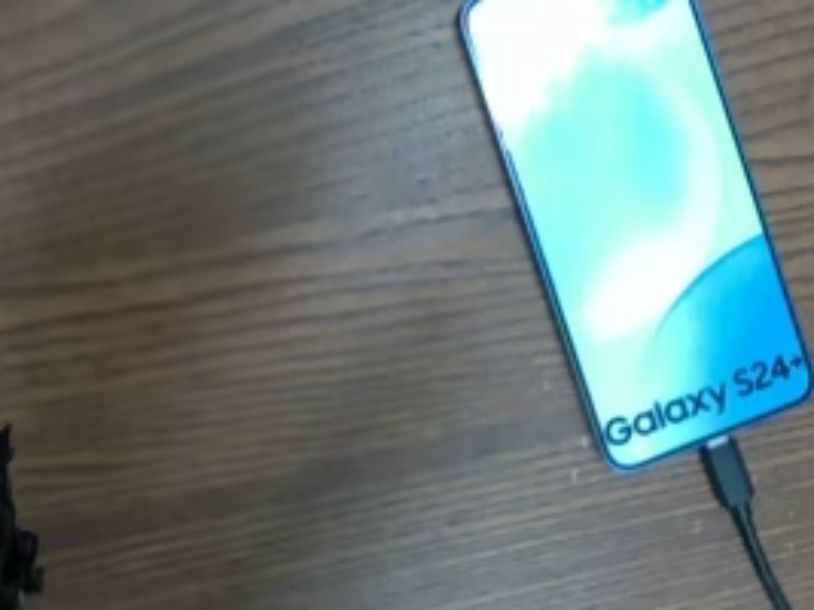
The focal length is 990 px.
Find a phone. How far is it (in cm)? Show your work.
Pixel: (583, 35)
Endpoints: (532, 239), (746, 168)
Apparent span = √((746 - 532)² + (239 - 168)²) = 225 px
True span ≈ 7.4 cm
Depth = focal length · true span / apparent span = 990 · 7.4 / 225 = 32.6 cm
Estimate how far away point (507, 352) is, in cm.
31.7
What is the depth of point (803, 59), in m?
0.336
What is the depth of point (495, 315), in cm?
31.6
